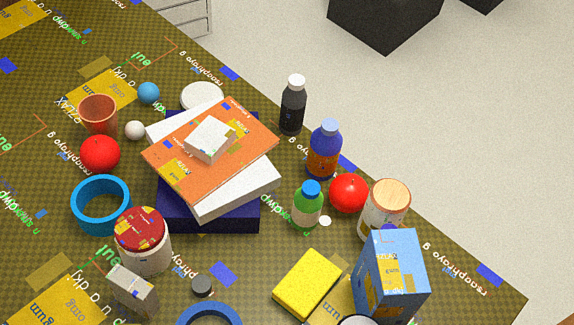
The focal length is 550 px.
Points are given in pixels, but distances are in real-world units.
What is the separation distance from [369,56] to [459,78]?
0.388 m

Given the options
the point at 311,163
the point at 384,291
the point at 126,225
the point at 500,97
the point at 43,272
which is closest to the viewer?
the point at 384,291

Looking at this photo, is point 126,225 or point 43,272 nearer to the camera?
point 126,225

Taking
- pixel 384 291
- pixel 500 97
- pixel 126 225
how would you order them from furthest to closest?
pixel 500 97 > pixel 126 225 > pixel 384 291

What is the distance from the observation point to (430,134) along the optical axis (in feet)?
6.945

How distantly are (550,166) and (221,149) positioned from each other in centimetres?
161.2

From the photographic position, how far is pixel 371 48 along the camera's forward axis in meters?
2.365

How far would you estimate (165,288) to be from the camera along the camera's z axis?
87.4 centimetres

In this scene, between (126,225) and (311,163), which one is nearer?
(126,225)

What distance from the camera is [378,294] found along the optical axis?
74.4cm

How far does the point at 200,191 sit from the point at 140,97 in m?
0.294

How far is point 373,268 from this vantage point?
0.766m

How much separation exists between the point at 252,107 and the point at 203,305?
425 mm

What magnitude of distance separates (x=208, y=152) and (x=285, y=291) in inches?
9.77

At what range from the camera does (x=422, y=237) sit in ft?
3.160

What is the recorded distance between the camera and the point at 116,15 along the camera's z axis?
4.008 feet

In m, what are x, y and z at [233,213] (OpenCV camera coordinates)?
(-0.087, 0.083, 0.897)

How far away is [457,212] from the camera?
192.3 cm

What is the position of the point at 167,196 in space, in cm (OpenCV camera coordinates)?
(-19.6, 5.6, 90.5)

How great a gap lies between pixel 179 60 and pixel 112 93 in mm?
157

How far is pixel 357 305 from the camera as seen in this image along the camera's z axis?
86.3 centimetres

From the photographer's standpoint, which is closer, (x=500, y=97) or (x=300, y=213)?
(x=300, y=213)

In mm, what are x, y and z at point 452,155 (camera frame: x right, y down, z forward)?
(619, -27, 2067)
